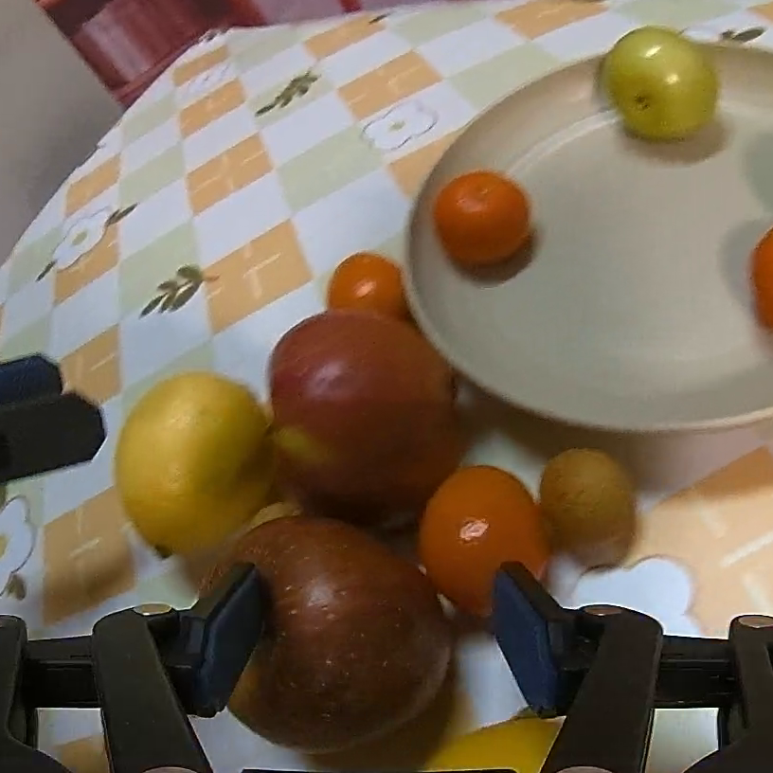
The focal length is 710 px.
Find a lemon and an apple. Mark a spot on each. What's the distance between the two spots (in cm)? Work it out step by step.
Lemon: at (192, 444), depth ≈ 22.2 cm
Apple: at (656, 72), depth ≈ 23.5 cm
Gap in the image plane ≈ 21.8 cm
Depth gap = 23.5 - 22.2 = 1.3 cm
Total distance = √(gap in the image plane² + depth gap²) = √(21.8² + 1.3²) = 21.8 cm
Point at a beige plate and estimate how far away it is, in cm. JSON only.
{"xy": [624, 320], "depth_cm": 22.9}
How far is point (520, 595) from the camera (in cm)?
12.2
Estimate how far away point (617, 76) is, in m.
0.249
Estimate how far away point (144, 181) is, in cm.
45.6
